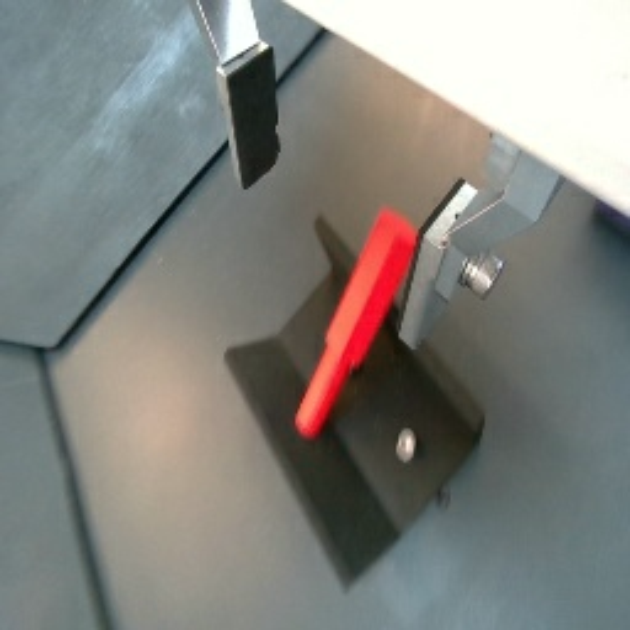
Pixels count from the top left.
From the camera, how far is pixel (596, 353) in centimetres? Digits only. 19.9
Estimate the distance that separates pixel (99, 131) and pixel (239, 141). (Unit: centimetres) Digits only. 23.0
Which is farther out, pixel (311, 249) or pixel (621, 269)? pixel (311, 249)
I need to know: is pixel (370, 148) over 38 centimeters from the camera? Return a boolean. false
